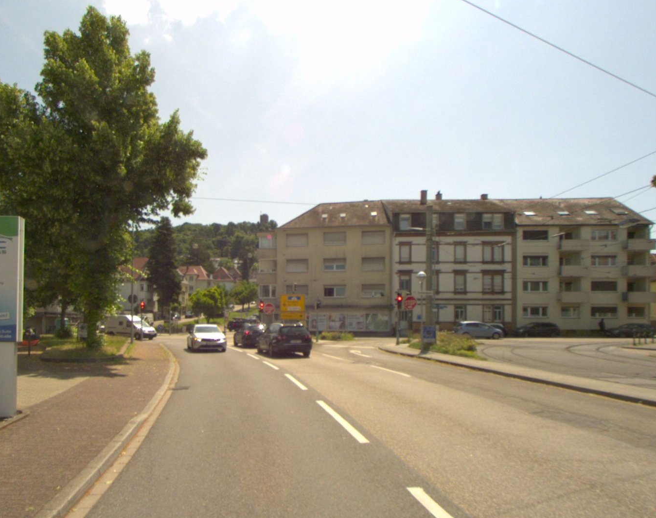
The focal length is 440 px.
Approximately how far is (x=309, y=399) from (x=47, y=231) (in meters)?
11.5

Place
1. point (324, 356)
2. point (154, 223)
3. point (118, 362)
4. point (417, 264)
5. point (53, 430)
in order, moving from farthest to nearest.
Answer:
point (417, 264) → point (324, 356) → point (154, 223) → point (118, 362) → point (53, 430)

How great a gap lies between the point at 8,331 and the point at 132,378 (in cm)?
659

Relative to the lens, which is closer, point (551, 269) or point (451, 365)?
point (451, 365)

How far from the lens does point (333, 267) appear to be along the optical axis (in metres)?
59.4

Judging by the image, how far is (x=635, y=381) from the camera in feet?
46.4

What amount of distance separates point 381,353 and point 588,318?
127 feet

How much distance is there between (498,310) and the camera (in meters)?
52.0

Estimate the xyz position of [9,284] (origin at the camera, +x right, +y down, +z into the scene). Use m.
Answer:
(-4.70, 0.32, 5.82)

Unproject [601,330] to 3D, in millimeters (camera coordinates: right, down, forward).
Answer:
(27951, 7901, 51939)

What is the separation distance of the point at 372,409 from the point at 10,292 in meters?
6.33

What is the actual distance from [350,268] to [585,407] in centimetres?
4232

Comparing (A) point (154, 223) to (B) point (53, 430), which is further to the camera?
(A) point (154, 223)

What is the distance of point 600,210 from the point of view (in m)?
57.2

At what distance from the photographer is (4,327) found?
5687 mm

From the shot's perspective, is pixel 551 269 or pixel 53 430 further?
pixel 551 269

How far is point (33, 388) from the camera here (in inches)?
361

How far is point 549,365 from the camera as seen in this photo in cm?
1844

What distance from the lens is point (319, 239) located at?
51723 mm

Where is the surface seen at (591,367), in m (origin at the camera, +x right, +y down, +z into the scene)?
(9.51, 4.14, 18.07)

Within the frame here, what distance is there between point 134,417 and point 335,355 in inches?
568

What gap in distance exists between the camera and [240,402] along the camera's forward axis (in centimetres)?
855

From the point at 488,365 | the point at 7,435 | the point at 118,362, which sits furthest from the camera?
the point at 488,365
